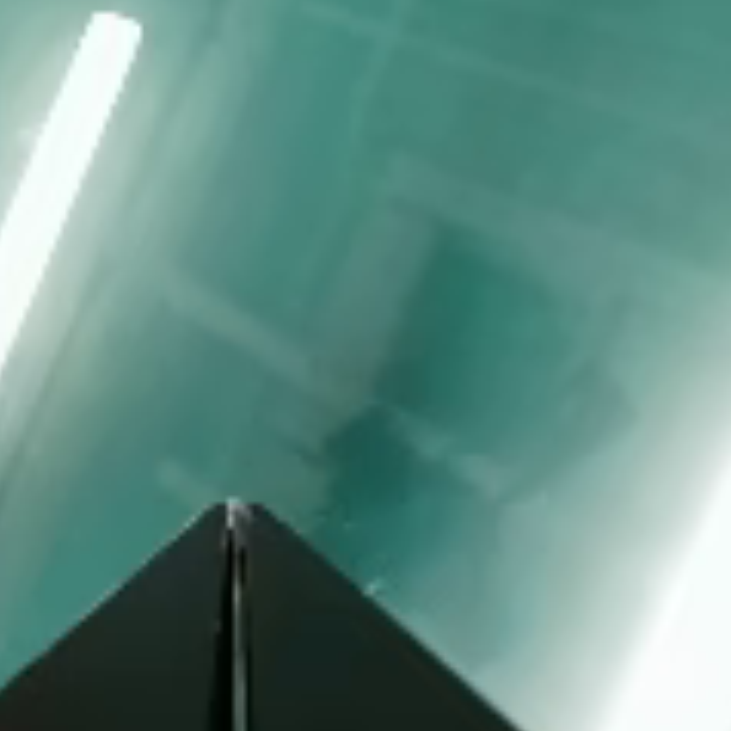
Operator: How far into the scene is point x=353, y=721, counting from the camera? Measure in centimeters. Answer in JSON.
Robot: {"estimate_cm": 11.6}
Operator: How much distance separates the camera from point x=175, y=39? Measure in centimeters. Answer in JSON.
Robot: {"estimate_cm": 58.7}
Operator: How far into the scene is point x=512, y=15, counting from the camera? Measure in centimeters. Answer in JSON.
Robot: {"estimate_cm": 49.9}
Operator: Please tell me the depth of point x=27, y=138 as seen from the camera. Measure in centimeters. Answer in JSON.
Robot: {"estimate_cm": 63.0}
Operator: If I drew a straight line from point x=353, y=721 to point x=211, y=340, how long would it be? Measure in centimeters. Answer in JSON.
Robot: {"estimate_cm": 43.7}
